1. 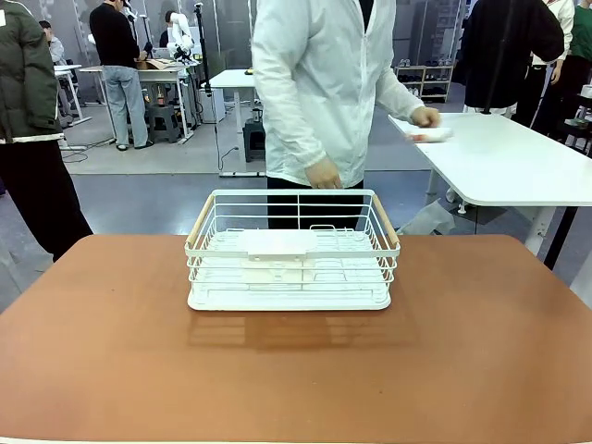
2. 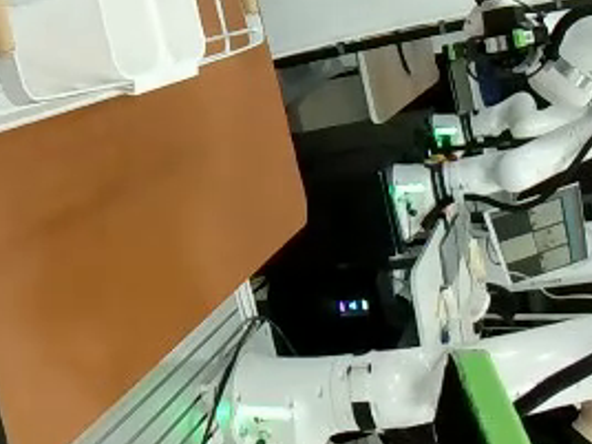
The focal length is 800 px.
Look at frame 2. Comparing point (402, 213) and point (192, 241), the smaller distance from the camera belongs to point (192, 241).
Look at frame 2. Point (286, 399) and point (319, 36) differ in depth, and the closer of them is point (286, 399).
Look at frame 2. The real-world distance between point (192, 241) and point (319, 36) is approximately 99 cm.
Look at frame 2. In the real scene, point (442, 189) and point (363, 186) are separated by 22 cm, point to point.
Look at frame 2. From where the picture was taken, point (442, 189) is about 214 cm away.
